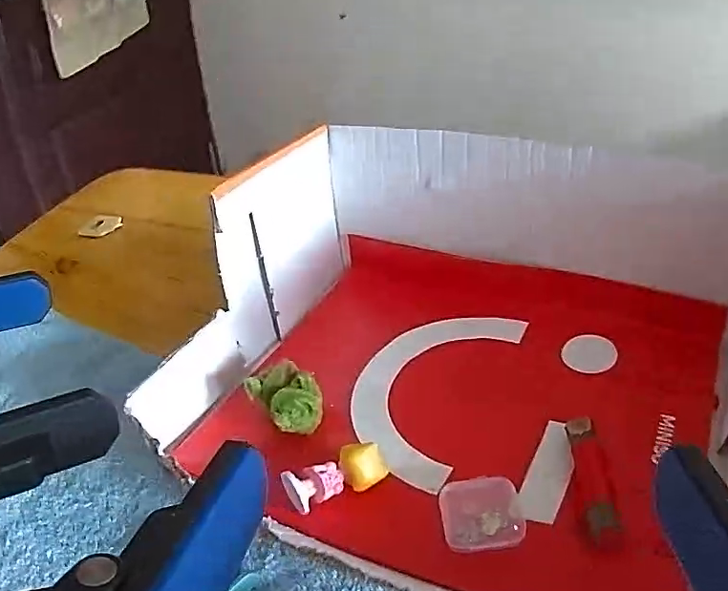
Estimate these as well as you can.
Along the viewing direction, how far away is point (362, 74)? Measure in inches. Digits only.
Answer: 56.9
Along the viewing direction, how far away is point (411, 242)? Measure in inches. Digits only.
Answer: 15.2
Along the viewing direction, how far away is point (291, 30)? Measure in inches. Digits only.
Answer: 57.7
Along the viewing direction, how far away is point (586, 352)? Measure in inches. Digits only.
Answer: 12.6
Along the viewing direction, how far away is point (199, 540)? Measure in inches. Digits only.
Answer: 3.4
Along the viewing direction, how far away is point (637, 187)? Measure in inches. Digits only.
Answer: 11.4
